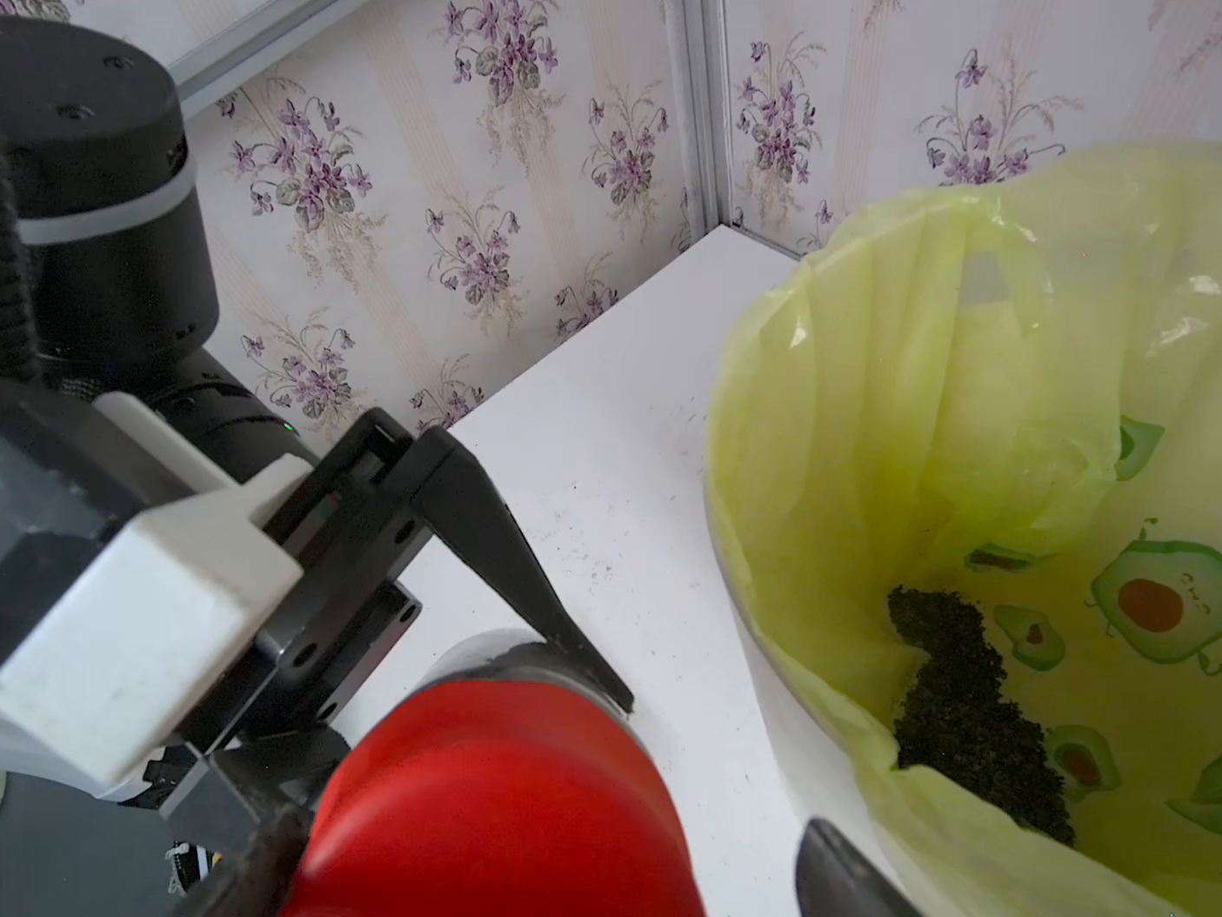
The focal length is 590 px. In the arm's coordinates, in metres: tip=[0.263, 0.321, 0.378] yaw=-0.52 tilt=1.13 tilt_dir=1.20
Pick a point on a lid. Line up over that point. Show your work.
Lid: at (497, 860)
Where the gripper would land: (544, 853)
Gap right in the picture: about 0.000 m
Gap up in the picture: about -0.004 m
Picture right, in the arm's axes = (cos(yaw), sin(yaw)) = (cos(-0.52), sin(-0.52)) = (0.868, -0.497)
Picture up, in the arm's axes = (-sin(yaw), cos(yaw)) = (0.497, 0.868)
Move = gap right * picture right + gap up * picture up = 0.000 * (0.868, -0.497) + (-0.004) * (0.497, 0.868) = (-0.002, -0.003) m
Goal = tip + move = (0.263, 0.321) + (-0.002, -0.003) = (0.261, 0.318) m
Distance to move = sqrt((-0.002)^2 + (-0.003)^2) = 0.004 m
Lined up before moving (within 0.02 m)? 0.004 < 0.02, so yes
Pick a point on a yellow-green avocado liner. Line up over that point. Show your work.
Yellow-green avocado liner: at (965, 362)
Where the gripper would land: (544, 853)
Gap right in the picture: about 0.170 m
Gap up in the picture: about 0.212 m
Picture right, in the arm's axes = (cos(yaw), sin(yaw)) = (cos(-0.52), sin(-0.52)) = (0.868, -0.497)
Picture up, in the arm's axes = (-sin(yaw), cos(yaw)) = (0.497, 0.868)
Move = gap right * picture right + gap up * picture up = 0.170 * (0.868, -0.497) + 0.212 * (0.497, 0.868) = (0.253, 0.100) m
Goal = tip + move = (0.263, 0.321) + (0.253, 0.100) = (0.516, 0.421) m
Distance to move = sqrt(0.253^2 + 0.100^2) = 0.272 m
Lined up before moving (within 0.02 m)? 0.272 >= 0.02, so no
